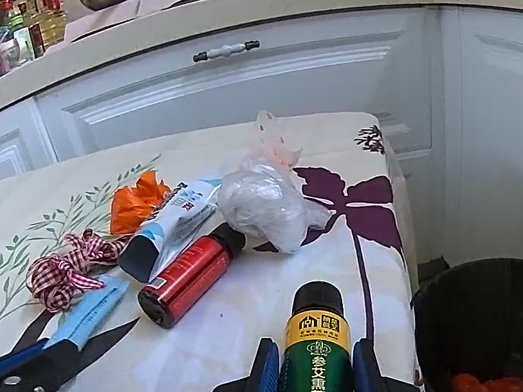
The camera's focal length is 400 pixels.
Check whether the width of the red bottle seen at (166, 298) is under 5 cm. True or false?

True.

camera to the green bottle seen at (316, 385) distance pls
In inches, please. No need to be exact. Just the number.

4

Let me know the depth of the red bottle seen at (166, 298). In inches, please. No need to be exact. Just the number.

7

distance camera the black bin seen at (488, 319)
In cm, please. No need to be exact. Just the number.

48

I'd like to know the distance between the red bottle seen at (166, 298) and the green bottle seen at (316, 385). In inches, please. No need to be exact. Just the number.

4

